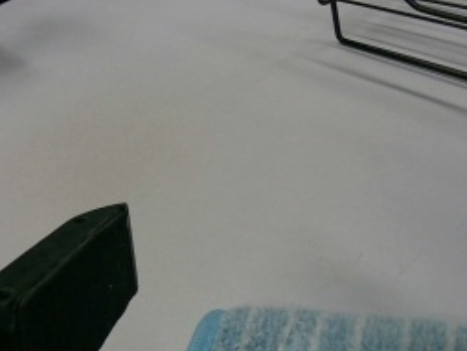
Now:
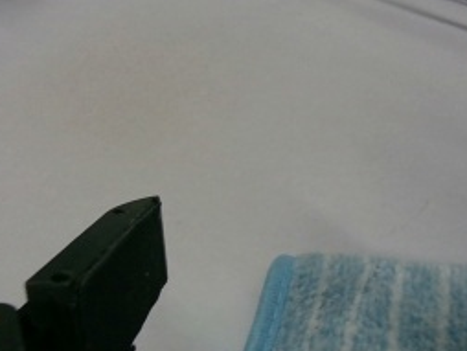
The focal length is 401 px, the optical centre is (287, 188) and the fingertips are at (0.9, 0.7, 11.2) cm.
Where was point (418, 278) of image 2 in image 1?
[334, 329]
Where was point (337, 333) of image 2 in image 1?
out of view
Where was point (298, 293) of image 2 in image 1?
[222, 346]
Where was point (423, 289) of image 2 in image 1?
[338, 340]
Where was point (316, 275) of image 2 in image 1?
[239, 329]
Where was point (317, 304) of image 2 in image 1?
out of view
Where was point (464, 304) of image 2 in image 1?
out of view
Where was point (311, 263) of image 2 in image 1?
[236, 317]
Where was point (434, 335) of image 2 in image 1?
out of view
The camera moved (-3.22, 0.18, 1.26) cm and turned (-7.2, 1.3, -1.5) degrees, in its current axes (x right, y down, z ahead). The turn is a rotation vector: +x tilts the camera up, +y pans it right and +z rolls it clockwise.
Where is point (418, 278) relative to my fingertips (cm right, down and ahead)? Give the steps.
In image 1: (334, 329)
Lens distortion: small
With the camera's turn undone = (334, 329) rotated by (7.2, -1.3, 1.5) degrees = (320, 275)
Disparity in x = 320 − 418 = -98 px
Pixels from centre = 320 − 287 = 33 px
Depth = (focal length × move right − pixels from centre × move ahead) / disparity = (401 × (-3.22) − 33 × 1.26) / (-98) = (-1291.22 − 41.58) / (-98) = -1332.8 / (-98) = 13.6 cm
Right of the camera = (x − centre x) × depth / focal length = (418 − 287) × 13.6 / 401 = 4.4 cm
Down from the camera = (y − centre y) × depth / focal length = (278 − 188) × 13.6 / 401 = 3.1 cm
From the fingertips = (right, down, depth) − fingertips = (4.4, 3.1, 13.6) − (0.9, 0.7, 11.2) = (3.5, 2.4, 2.4) cm
Between the fingers? no
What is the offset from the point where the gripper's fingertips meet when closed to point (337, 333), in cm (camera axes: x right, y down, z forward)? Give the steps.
In image 1: out of view, so can't triangulate
Depth ≈ 13.1 cm
Right of the camera = (x − centre x) × depth / focal length = (337 − 287) × 13.1 / 401 = 1.6 cm
Down from the camera = (y − centre y) × depth / focal length = (333 − 188) × 13.1 / 401 = 4.7 cm
From the fingertips = (right, down, depth) − fingertips = (1.6, 4.7, 13.1) − (0.9, 0.7, 11.2) = (0.7, 4.0, 1.9) cm
Between the fingers? no
